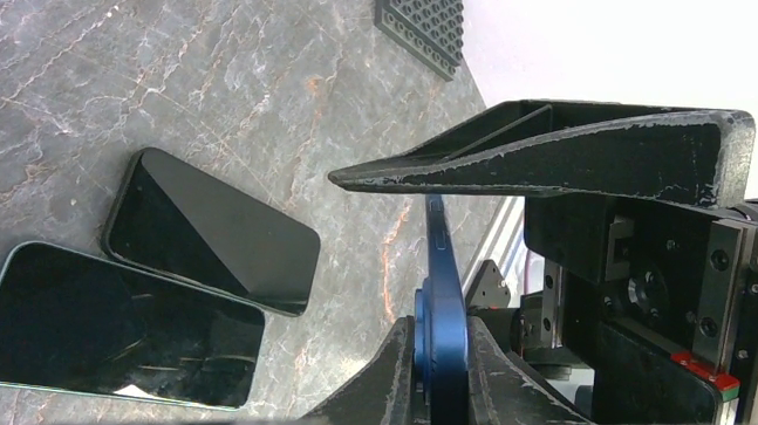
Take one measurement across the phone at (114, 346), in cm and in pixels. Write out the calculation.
Actual size ≈ 7.0 cm
Edge pixels: (102, 395), (134, 268)
Size in the image = √((134 - 102)² + (395 - 268)²) = 131 px
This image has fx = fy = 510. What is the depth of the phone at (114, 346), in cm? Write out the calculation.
Depth = focal length × actual size / size in the image = 510 × 7.0 / 131 = 27.3 cm
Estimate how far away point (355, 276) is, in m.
0.44
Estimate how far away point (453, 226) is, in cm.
58.5
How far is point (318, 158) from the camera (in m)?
0.42
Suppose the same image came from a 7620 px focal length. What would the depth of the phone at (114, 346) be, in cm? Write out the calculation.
Depth = focal length × actual size / size in the image = 7620 × 7.0 / 131 = 407.2 cm
